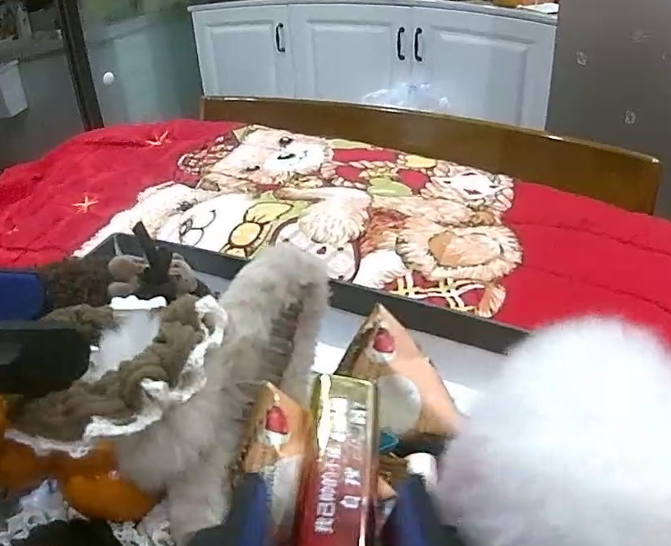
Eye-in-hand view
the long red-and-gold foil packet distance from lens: 113 mm
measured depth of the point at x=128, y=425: 113 mm
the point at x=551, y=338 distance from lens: 87 mm
